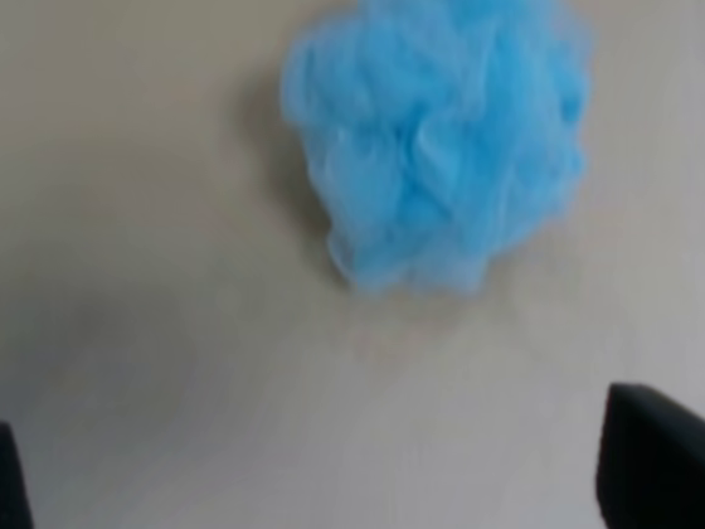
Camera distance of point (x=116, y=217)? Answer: 38.0 cm
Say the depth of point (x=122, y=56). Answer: 40.5 cm
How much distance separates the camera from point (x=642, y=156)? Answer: 39.3 cm
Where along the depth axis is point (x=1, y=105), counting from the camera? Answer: 39.7 cm
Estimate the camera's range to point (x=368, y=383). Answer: 35.8 cm
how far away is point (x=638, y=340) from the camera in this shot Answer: 36.6 cm
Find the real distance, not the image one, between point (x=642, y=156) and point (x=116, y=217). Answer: 26.4 cm
